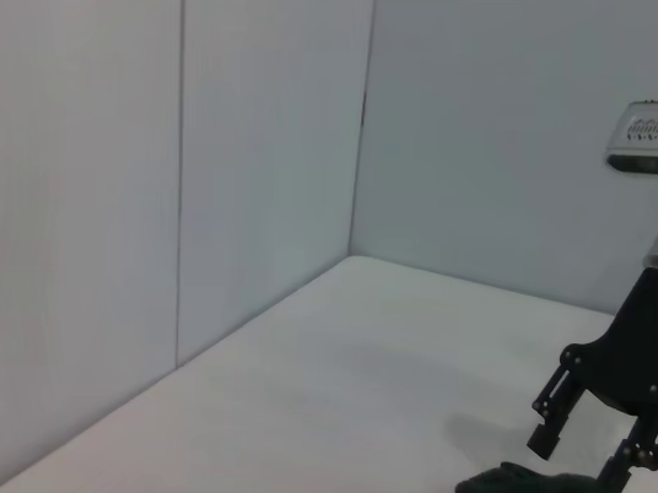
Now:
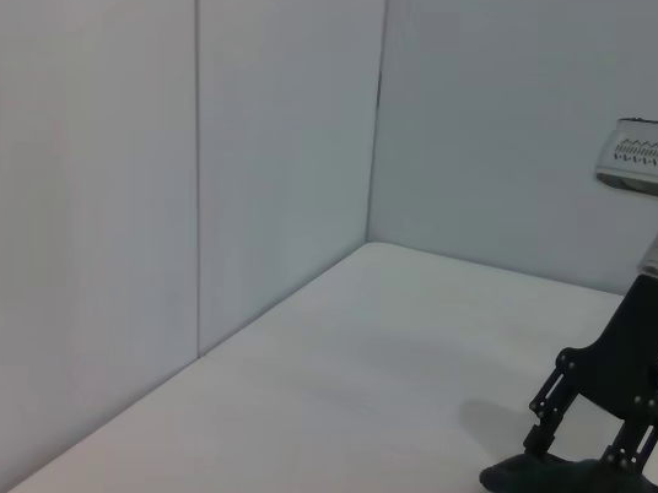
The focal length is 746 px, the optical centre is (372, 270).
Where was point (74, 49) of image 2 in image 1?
[55, 58]
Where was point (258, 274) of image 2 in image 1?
[238, 285]
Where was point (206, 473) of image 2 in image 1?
[181, 485]
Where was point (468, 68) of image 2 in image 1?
[451, 84]
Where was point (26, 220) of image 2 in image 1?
[3, 227]
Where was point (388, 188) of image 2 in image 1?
[371, 201]
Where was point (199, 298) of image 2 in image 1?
[178, 309]
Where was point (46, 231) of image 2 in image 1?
[23, 238]
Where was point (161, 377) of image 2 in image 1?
[138, 387]
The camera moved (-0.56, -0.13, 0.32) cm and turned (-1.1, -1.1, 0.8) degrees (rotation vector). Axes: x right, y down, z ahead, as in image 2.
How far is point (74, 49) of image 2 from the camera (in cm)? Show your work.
Same point in image 1: (55, 58)
Lens distortion: small
Corrected for the turn = (55, 58) rotated by (1.1, 1.1, -0.8) degrees = (67, 49)
Parallax in x = 67 − 74 = -7 px, too small to triangulate
Estimated depth ≈ 48.7 cm
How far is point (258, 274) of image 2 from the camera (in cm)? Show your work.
Same point in image 1: (238, 285)
Lens distortion: small
Corrected for the turn = (238, 285) rotated by (1.1, 1.1, -0.8) degrees = (253, 272)
Parallax in x = 253 − 258 = -5 px, too small to triangulate
Estimated depth ≈ 78.6 cm
